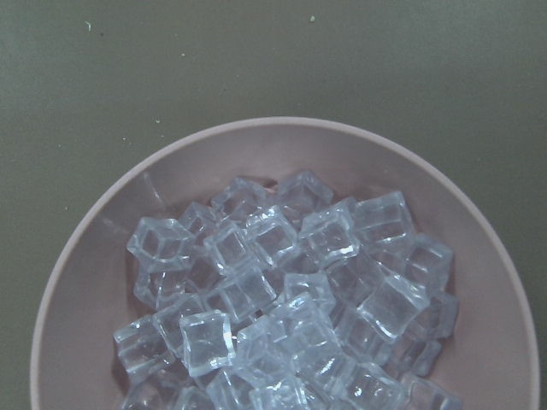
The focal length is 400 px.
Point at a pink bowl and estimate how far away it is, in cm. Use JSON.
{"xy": [487, 365], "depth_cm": 17.8}
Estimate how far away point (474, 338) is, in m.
0.187
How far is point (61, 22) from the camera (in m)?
0.275
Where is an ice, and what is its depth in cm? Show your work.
Position in the image: (208, 345)
Edge pixels: (202, 314), (211, 370)
Size in the image = √((211 − 202)² + (370 − 314)²) = 57 px
Actual size ≈ 2.6 cm
Distance = focal length × actual size / size in the image = 400 × 2.6 / 57 = 18.2 cm
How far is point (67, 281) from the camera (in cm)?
16.5
